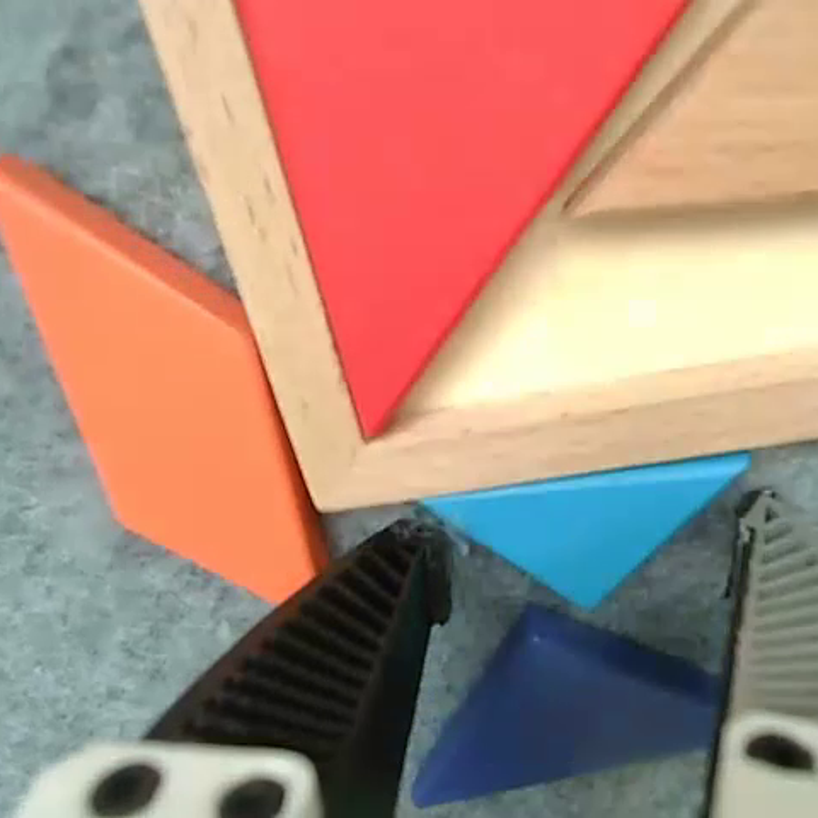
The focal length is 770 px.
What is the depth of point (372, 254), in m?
0.090
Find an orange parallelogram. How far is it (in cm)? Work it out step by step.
Pixel: (144, 367)
Edges: (92, 199), (246, 587)
Span in the image = sqrt((246 - 92)^2 + (587 - 199)^2) = 417 px
Actual span ≈ 5.6 cm
Depth = focal length * actual span / span in the image = 770 * 5.6 / 417 = 10.3 cm
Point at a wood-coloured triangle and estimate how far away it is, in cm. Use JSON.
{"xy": [791, 126], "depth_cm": 8.5}
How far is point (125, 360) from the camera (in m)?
0.096
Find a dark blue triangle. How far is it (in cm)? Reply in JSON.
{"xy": [568, 697], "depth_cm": 12.5}
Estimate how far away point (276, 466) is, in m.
0.104
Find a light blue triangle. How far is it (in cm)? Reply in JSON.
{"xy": [587, 520], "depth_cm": 11.0}
